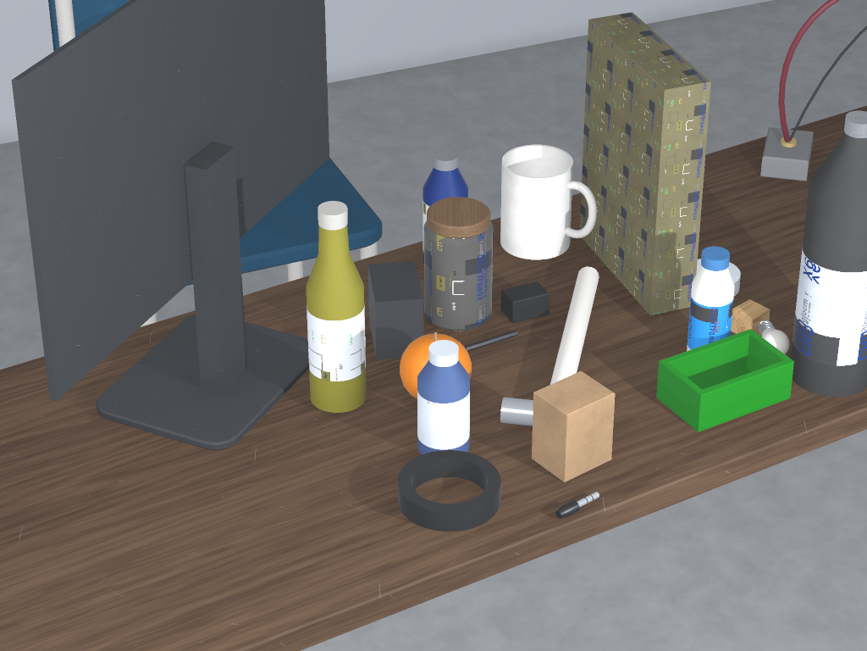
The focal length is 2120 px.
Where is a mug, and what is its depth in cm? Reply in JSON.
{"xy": [540, 202], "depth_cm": 247.0}
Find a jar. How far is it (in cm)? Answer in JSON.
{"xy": [458, 264], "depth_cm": 232.6}
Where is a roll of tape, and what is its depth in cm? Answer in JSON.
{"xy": [449, 512], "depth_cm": 206.2}
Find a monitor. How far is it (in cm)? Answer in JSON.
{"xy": [170, 199], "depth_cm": 211.6}
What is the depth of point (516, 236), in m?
2.503
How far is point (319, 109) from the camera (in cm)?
236.9
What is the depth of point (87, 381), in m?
2.297
